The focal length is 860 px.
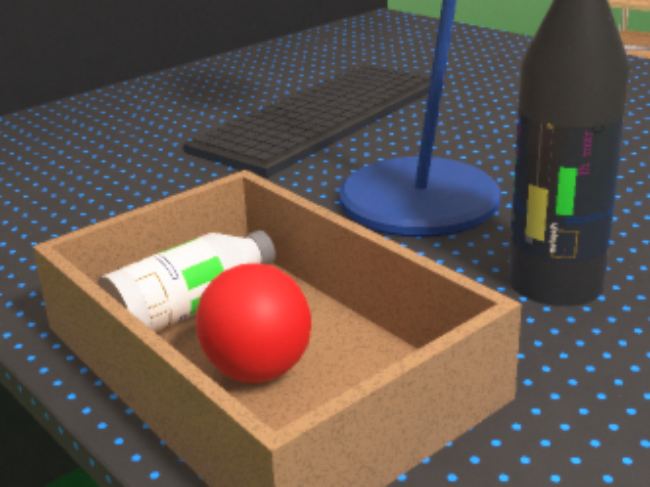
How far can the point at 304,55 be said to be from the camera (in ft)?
4.34

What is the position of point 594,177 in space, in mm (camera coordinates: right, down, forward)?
(196, -49, 636)

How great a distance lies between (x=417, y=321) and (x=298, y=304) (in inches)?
3.82

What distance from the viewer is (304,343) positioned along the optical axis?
0.59 metres

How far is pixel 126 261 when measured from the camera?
0.70 metres

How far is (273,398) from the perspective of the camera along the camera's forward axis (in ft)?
1.95

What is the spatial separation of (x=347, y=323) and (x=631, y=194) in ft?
1.16

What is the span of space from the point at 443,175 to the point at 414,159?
0.05 meters

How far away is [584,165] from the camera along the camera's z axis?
2.065 ft

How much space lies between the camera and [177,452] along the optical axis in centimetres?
55.3

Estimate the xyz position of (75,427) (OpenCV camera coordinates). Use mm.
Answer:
(-168, 123, 580)

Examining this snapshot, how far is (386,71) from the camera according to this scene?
1181 mm

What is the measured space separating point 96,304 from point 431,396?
22.9 cm

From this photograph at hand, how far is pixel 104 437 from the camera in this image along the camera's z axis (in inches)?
22.46

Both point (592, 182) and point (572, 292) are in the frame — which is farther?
point (572, 292)
